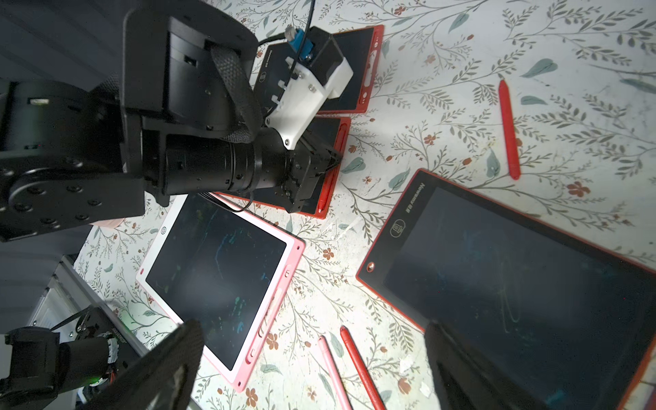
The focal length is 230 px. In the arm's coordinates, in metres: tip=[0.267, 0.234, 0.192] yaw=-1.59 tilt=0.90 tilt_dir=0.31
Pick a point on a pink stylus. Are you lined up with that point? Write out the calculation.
Pink stylus: at (329, 360)
Going straight down, the gripper lands at: (381, 311)
Error right in the image ≈ -0.060 m
Error up in the image ≈ -0.047 m
Image right, in the arm's axes = (cos(yaw), sin(yaw)) = (cos(-1.59), sin(-1.59)) = (-0.019, -1.000)
Image up, in the arm's axes = (-sin(yaw), cos(yaw)) = (1.000, -0.019)
Move = error right · image right + error up · image up = -0.060 · (-0.019, -1.000) + (-0.047) · (1.000, -0.019) = (-0.046, 0.061) m
Target = tip + move = (0.267, 0.234) + (-0.046, 0.061) = (0.221, 0.295) m
Length of the move = √((-0.046)² + 0.061²) = 0.076 m
Lined up (within 0.02 m)? 0.076 ≥ 0.02, so no
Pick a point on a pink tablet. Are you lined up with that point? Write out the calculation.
Pink tablet: at (219, 263)
Going straight down, the gripper lands at: (381, 311)
Error right in the image ≈ -0.230 m
Error up in the image ≈ 0.056 m
Image right, in the arm's axes = (cos(yaw), sin(yaw)) = (cos(-1.59), sin(-1.59)) = (-0.019, -1.000)
Image up, in the arm's axes = (-sin(yaw), cos(yaw)) = (1.000, -0.019)
Move = error right · image right + error up · image up = -0.230 · (-0.019, -1.000) + 0.056 · (1.000, -0.019) = (0.060, 0.229) m
Target = tip + move = (0.267, 0.234) + (0.060, 0.229) = (0.327, 0.463) m
Length of the move = √(0.060² + 0.229²) = 0.237 m
Lined up (within 0.02 m)? 0.237 ≥ 0.02, so no
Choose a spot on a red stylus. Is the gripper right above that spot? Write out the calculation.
Red stylus: at (504, 96)
Going straight down, the gripper lands at: (381, 311)
Error right in the image ≈ 0.158 m
Error up in the image ≈ 0.213 m
Image right, in the arm's axes = (cos(yaw), sin(yaw)) = (cos(-1.59), sin(-1.59)) = (-0.019, -1.000)
Image up, in the arm's axes = (-sin(yaw), cos(yaw)) = (1.000, -0.019)
Move = error right · image right + error up · image up = 0.158 · (-0.019, -1.000) + 0.213 · (1.000, -0.019) = (0.210, -0.162) m
Target = tip + move = (0.267, 0.234) + (0.210, -0.162) = (0.477, 0.072) m
Length of the move = √(0.210² + (-0.162)²) = 0.265 m
Lined up (within 0.02 m)? 0.265 ≥ 0.02, so no
